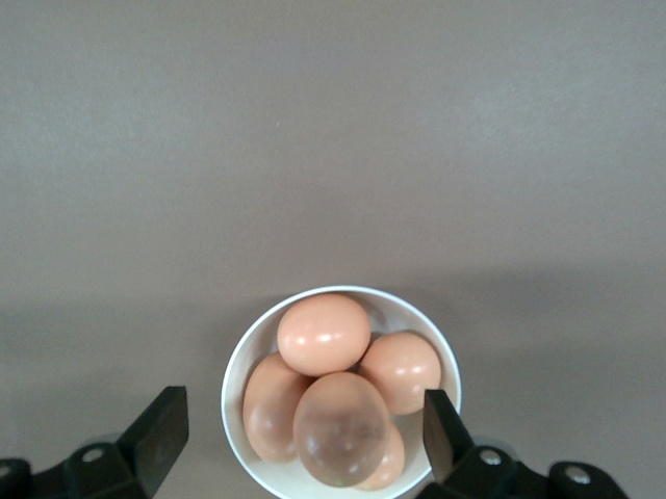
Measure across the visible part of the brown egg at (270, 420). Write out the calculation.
Actual span ~ 4.5 cm
Endpoints: (262, 458), (284, 362)
Span in pixels = sqrt((284 - 262)**2 + (458 - 362)**2) = 98 px
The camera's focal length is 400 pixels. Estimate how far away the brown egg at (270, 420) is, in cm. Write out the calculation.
Depth = focal length * actual span / span in pixels = 400 * 4.5 / 98 = 18.4 cm
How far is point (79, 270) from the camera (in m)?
0.225
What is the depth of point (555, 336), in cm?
24.6
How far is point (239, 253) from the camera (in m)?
0.228
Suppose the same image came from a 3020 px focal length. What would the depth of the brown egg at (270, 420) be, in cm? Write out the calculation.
Depth = focal length * actual span / span in pixels = 3020 * 4.5 / 98 = 138.7 cm
